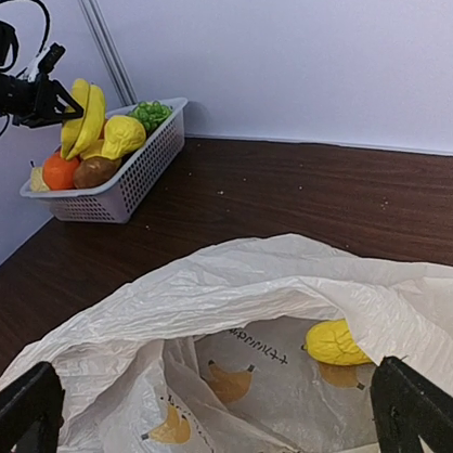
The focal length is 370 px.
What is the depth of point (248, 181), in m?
0.64
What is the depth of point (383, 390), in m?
0.09
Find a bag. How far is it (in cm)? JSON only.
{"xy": [189, 361], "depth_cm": 38.1}
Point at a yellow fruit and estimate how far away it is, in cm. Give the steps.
Pixel: (124, 132)
Edges: (104, 138), (145, 138)
Size in the image = 145 - 104 = 41 px
Real size ≈ 7.1 cm
Distance = focal length · real size / size in the image = 370 · 7.1 / 41 = 64.1 cm
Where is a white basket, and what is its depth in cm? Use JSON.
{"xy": [112, 203], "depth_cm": 61.1}
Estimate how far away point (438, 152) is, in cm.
54.1
